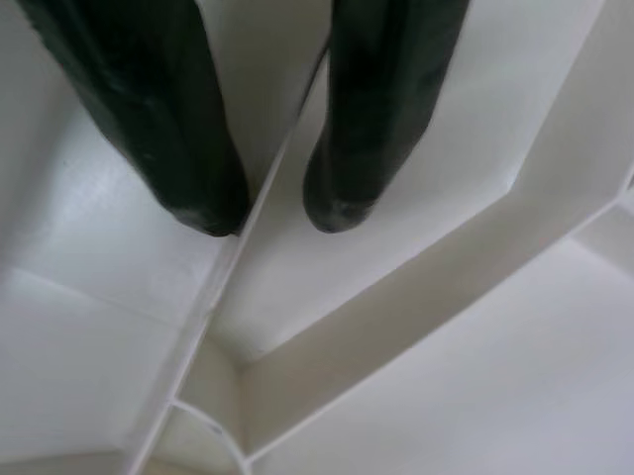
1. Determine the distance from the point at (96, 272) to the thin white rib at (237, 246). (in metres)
Roughly 0.036 m.
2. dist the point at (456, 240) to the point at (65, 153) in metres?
Roughly 0.112 m.
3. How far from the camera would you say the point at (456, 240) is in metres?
Roughly 0.128 m.
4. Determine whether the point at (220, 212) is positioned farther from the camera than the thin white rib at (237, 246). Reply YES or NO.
NO.
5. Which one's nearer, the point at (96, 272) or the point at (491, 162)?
The point at (96, 272).
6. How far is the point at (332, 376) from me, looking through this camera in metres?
Roughly 0.103 m.
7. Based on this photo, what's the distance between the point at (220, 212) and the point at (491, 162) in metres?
Roughly 0.094 m.
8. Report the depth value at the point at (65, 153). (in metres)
Roughly 0.093 m.
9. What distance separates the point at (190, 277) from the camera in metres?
Roughly 0.108 m.
